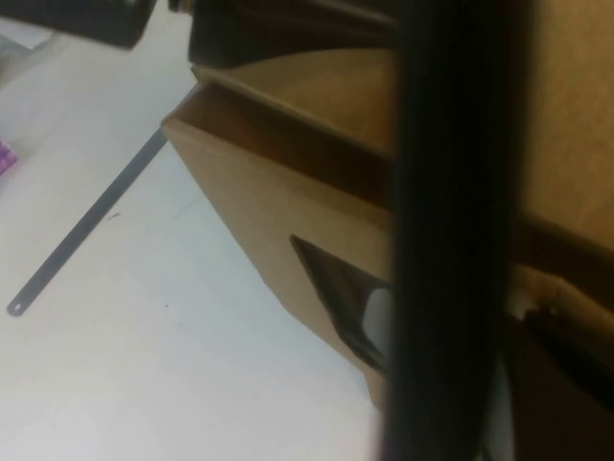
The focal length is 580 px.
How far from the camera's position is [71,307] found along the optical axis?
574mm

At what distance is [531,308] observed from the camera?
0.109 meters

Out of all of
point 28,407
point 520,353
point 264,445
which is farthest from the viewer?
point 28,407

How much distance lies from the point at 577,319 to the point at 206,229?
498 millimetres

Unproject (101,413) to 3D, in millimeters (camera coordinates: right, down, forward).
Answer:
(-164, 146, 483)

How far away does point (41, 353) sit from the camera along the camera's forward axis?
549 mm

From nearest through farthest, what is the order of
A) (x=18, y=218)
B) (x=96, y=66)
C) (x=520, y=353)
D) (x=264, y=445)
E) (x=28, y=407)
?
(x=520, y=353)
(x=264, y=445)
(x=28, y=407)
(x=18, y=218)
(x=96, y=66)

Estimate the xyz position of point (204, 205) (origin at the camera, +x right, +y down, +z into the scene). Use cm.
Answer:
(-9.8, -3.3, 60.3)

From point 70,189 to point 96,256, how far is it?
138 mm

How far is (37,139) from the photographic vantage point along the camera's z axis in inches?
31.80

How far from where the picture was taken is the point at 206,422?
17.52 inches

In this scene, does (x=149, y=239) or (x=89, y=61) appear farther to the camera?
(x=89, y=61)

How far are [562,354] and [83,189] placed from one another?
675mm

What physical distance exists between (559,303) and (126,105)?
0.757m

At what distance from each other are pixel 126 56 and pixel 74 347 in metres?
0.501

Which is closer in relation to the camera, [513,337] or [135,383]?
[513,337]

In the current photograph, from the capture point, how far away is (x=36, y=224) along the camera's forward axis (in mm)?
683

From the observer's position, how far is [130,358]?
1.671 feet

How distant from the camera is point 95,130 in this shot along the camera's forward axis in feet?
2.529

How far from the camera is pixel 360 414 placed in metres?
0.408

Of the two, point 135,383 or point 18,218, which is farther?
point 18,218

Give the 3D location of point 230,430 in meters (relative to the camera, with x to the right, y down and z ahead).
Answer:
(-0.051, 0.144, 0.434)

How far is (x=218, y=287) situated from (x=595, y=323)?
443 mm
